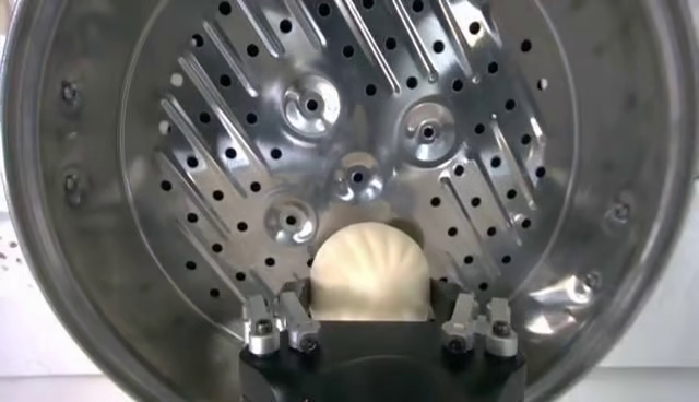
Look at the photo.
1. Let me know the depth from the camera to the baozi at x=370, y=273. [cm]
22 cm.
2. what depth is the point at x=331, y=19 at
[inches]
8 in.
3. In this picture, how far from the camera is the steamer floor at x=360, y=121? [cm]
22 cm.
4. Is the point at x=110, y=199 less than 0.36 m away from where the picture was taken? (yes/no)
Yes.
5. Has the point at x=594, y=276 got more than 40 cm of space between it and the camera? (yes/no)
No.
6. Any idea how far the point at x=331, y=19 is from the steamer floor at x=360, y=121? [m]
0.06 m.
